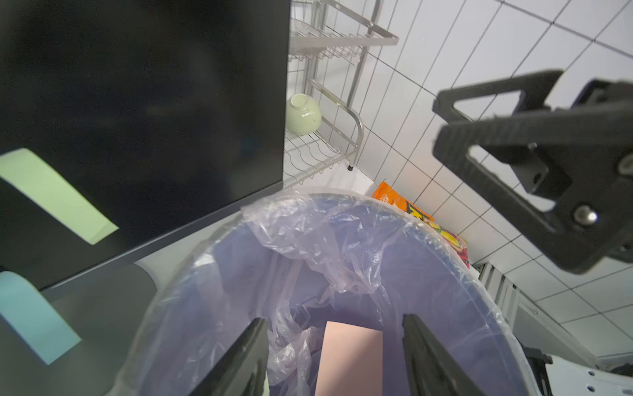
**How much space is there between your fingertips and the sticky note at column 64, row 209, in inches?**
7.1

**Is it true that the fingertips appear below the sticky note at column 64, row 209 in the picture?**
yes

